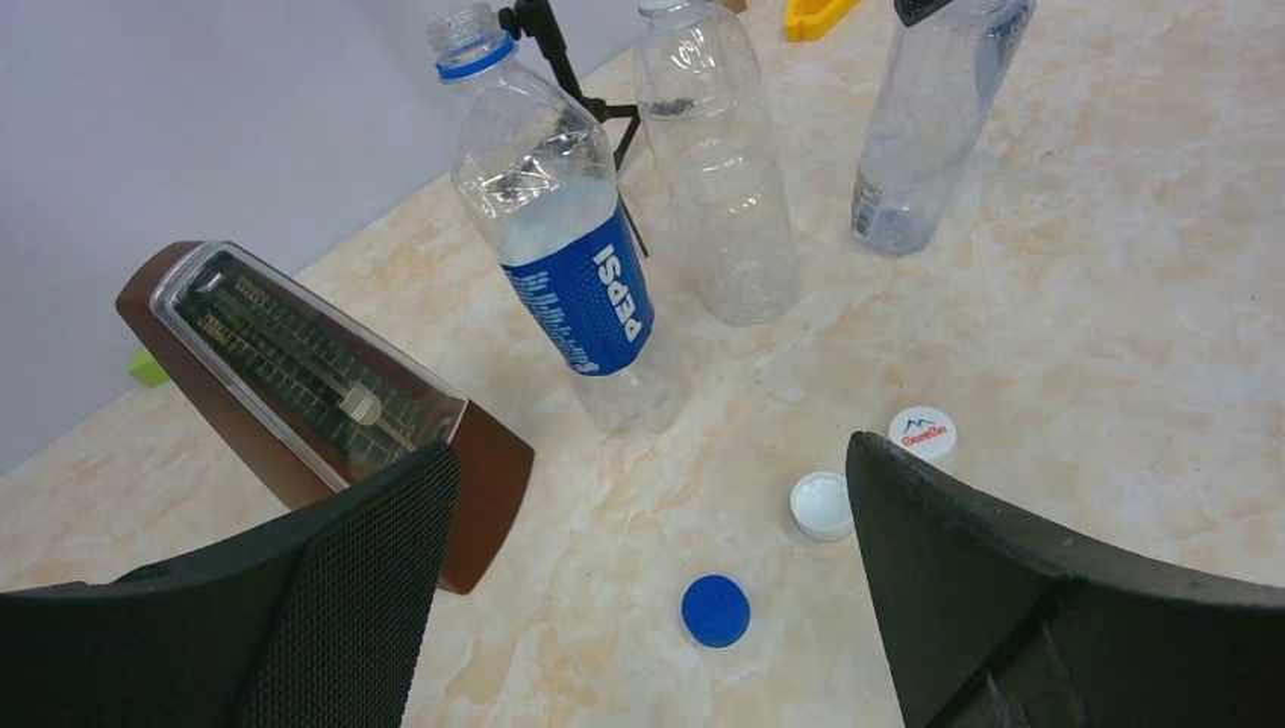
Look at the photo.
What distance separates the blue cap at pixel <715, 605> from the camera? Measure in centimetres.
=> Depth: 29.7 centimeters.
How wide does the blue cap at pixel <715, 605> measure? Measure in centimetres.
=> Around 3.0 centimeters, I'd say.
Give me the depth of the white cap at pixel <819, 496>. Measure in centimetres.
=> I'd say 31.1 centimeters.
